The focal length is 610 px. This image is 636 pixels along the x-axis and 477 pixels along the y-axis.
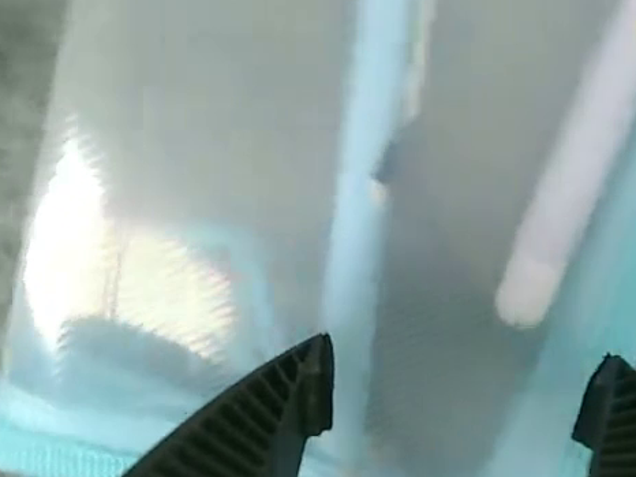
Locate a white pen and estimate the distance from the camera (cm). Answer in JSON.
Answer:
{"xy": [582, 178], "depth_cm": 13.3}

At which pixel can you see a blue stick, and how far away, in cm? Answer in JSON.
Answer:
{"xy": [377, 138], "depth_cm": 13.4}

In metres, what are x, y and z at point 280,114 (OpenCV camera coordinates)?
(-0.008, -0.027, 0.134)

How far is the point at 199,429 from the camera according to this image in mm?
99

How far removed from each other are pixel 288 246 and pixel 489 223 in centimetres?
4.6

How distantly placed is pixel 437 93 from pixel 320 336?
5.7cm

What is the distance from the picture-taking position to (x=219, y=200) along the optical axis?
14.0cm

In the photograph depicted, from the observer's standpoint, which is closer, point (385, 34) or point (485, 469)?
point (385, 34)

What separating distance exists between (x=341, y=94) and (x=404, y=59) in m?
0.01

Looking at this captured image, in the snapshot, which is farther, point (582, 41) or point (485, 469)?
point (485, 469)

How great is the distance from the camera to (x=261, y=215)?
14.0 centimetres

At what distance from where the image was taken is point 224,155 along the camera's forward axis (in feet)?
0.45

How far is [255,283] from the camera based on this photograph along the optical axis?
0.14 metres

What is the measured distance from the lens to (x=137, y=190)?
0.461 feet

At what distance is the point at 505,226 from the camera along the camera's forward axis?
0.14 m

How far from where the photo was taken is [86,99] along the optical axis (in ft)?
0.45

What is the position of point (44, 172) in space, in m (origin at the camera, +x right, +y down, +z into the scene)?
(-0.059, -0.014, 0.141)

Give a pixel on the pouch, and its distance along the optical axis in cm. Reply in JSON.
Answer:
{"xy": [238, 207], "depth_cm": 14.0}
